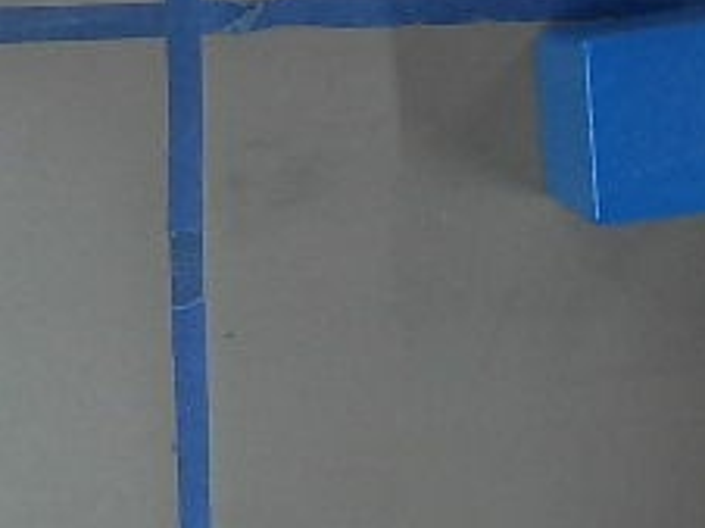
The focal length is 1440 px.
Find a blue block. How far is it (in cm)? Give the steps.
Location: (662, 114)
Edges: (655, 22), (670, 221)
Apparent size = √((670 − 655)² + (221 − 22)²) = 200 px
Actual size ≈ 5.2 cm
Depth = focal length × actual size / apparent size = 1440 × 5.2 / 200 = 37.4 cm
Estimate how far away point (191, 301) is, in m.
0.438
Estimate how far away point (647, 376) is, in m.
0.445
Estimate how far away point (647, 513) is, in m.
0.458
